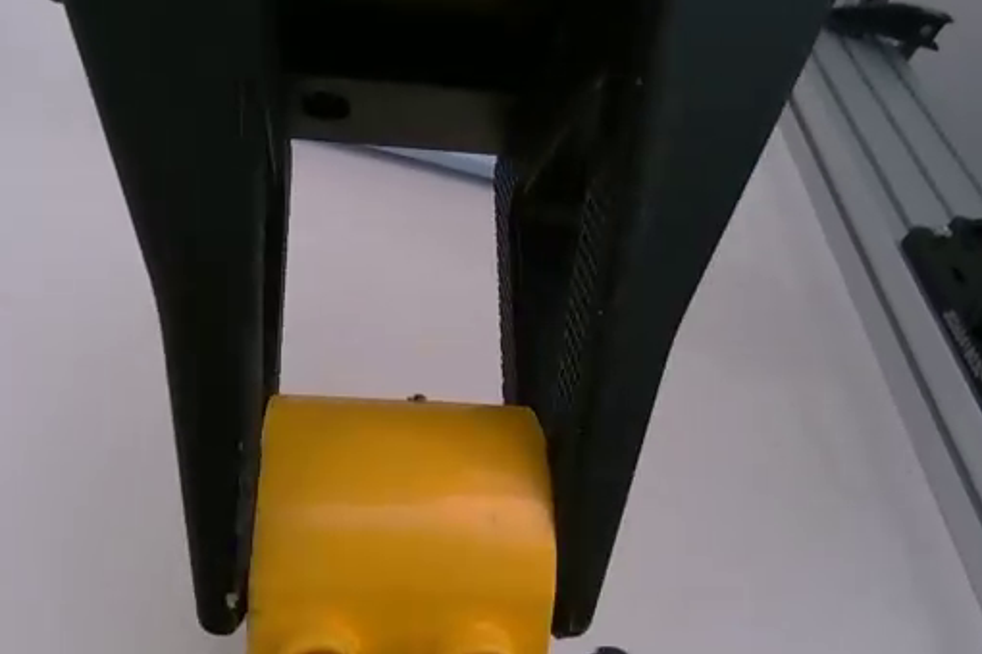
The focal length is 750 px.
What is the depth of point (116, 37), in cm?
6.2
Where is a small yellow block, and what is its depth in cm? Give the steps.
Position in the image: (405, 578)
Edges: (248, 634), (548, 641)
Apparent span = √((548 - 248)² + (641 - 634)²) = 300 px
Real span ≈ 3.1 cm
Depth = focal length × real span / apparent span = 750 × 3.1 / 300 = 7.8 cm
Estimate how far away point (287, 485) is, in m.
0.078
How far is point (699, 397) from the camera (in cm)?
38.1
